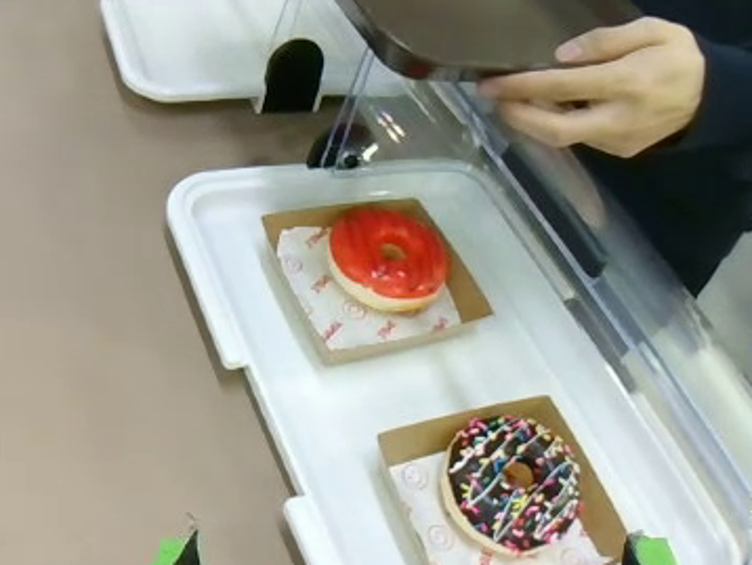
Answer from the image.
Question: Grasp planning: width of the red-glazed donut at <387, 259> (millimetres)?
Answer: 89

